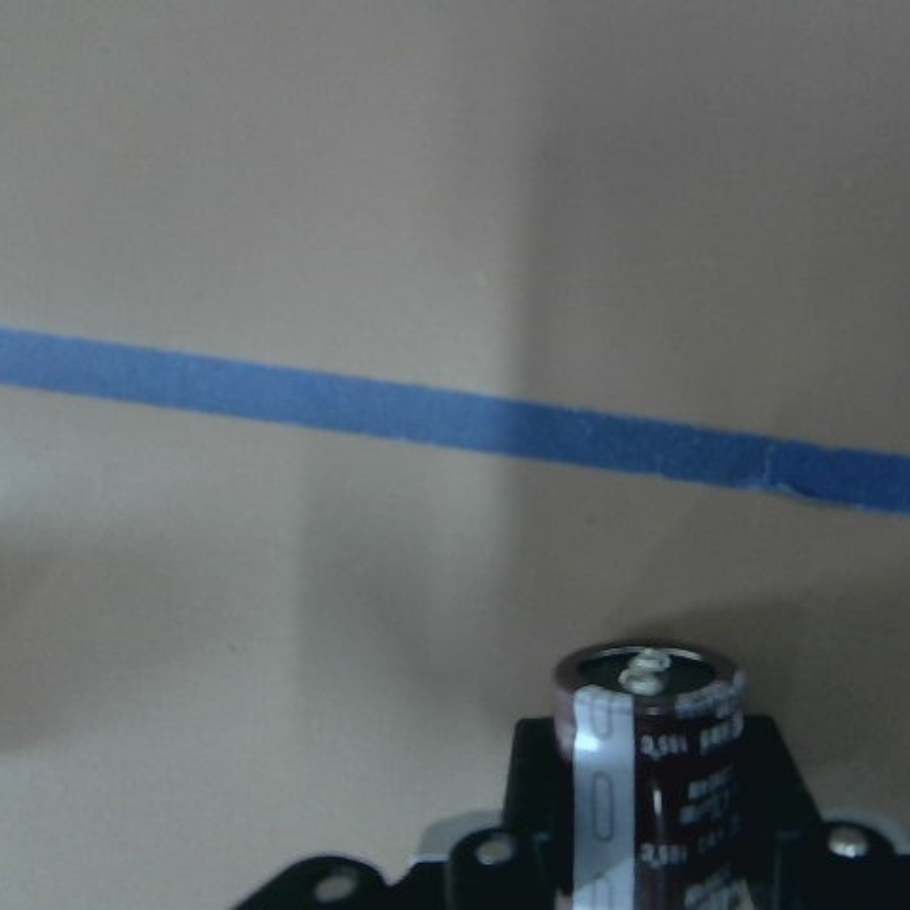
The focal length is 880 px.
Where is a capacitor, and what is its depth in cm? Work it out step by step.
Pixel: (647, 709)
Edge pixels: (564, 776), (736, 776)
Size in the image = 736 - 564 = 172 px
Real size ~ 2.7 cm
Depth = focal length * real size / size in the image = 880 * 2.7 / 172 = 13.8 cm
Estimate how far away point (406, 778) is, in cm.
15.9
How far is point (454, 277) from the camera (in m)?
0.15
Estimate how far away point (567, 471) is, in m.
0.15
